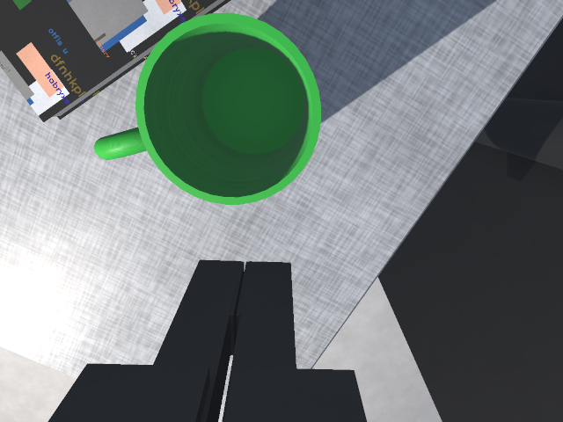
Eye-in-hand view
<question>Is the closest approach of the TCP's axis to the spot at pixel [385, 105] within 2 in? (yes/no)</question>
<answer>No.</answer>
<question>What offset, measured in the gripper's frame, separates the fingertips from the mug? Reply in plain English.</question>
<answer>Looks like 0.8 in to the left, 1.8 in up and 4.5 in forward.</answer>
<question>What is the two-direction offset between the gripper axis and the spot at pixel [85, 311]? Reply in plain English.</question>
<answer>5.1 in to the left and 3.8 in down, then it's aligned.</answer>
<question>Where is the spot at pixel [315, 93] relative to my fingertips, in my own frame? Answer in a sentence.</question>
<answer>Head 0.9 in to the right, 2.3 in up and 0.9 in forward.</answer>
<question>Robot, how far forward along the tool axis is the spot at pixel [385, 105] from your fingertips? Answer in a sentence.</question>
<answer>That'd be 4.6 in.</answer>
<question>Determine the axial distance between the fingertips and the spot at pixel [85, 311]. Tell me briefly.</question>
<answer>4.7 in from the fingertips.</answer>
